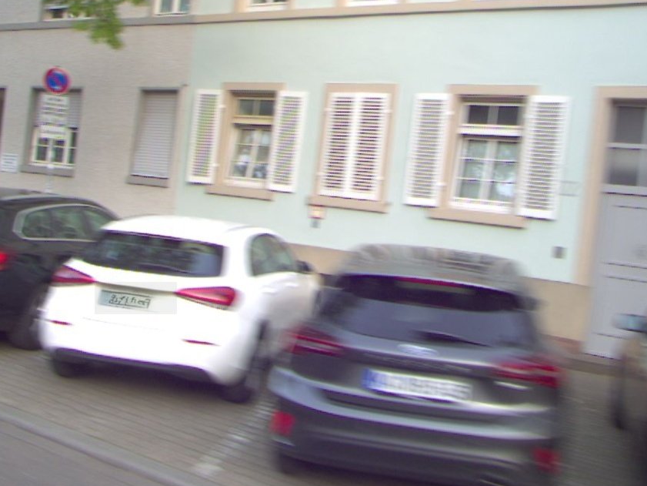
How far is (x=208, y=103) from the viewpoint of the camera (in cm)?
1338

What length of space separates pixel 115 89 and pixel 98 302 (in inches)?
381

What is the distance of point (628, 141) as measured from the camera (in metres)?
9.81

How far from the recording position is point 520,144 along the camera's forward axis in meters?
10.7

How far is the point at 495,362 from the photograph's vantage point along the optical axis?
161 inches

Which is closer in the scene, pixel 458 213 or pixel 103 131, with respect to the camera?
pixel 458 213

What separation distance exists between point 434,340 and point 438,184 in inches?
279

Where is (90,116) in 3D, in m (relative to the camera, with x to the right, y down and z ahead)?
(-4.60, -2.40, 15.13)

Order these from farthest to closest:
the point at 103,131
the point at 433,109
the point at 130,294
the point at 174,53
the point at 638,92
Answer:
the point at 103,131 > the point at 174,53 > the point at 433,109 > the point at 638,92 > the point at 130,294

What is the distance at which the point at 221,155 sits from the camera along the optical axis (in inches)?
524

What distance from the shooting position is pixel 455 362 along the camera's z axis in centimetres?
404

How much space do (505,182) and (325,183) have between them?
9.56ft

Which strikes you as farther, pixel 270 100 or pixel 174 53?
pixel 174 53

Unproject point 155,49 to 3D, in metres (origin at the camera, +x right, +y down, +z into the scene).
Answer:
(-3.15, -3.48, 14.31)

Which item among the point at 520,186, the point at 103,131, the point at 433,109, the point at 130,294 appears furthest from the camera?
the point at 103,131

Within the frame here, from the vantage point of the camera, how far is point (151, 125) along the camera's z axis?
1442cm

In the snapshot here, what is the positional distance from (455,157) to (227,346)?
19.8ft

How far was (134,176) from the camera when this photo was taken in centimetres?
1445

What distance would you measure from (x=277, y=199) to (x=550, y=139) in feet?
15.1

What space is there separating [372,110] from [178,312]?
6502mm

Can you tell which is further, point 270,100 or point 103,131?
point 103,131

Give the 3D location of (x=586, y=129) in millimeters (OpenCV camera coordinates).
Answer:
(3483, -1445, 9928)

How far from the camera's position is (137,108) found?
14.5m
